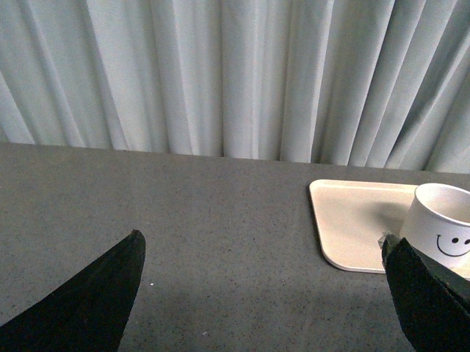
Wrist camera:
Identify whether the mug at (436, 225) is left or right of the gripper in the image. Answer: The answer is right.
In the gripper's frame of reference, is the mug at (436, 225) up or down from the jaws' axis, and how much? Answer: Move 6.0 in down.
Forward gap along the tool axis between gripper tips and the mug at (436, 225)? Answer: Around 7.8 in forward.
